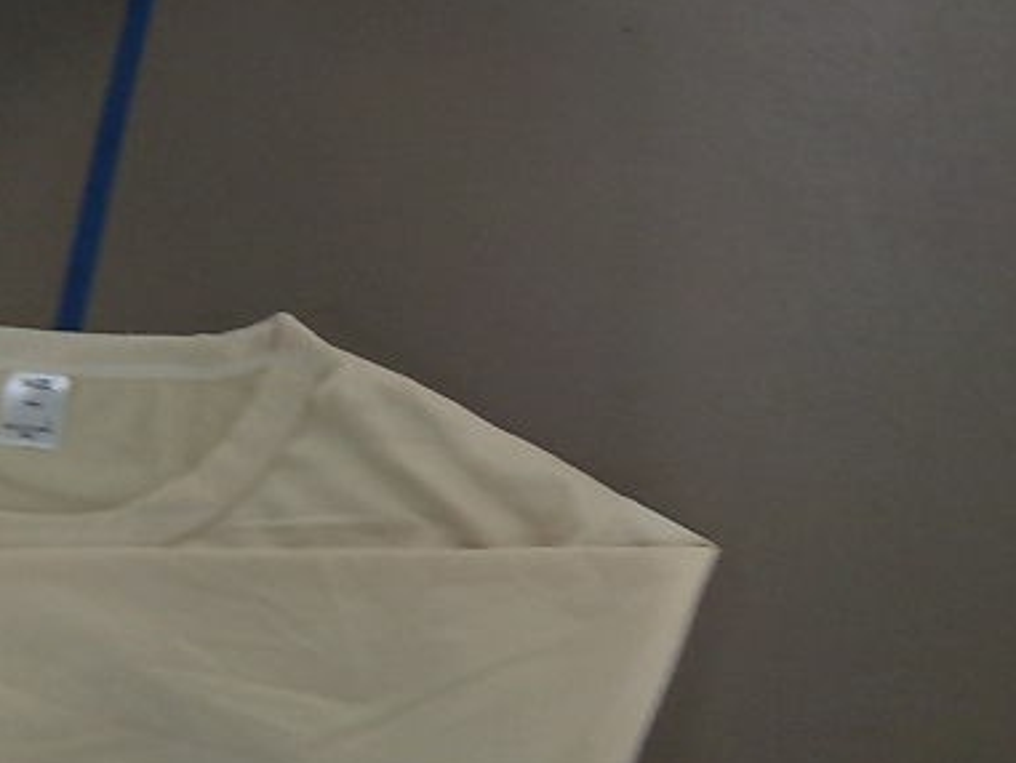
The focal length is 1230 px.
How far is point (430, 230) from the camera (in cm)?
43.4
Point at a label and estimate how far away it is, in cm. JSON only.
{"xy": [33, 398], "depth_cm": 42.0}
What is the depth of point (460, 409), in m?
0.413
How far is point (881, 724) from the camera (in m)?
0.378
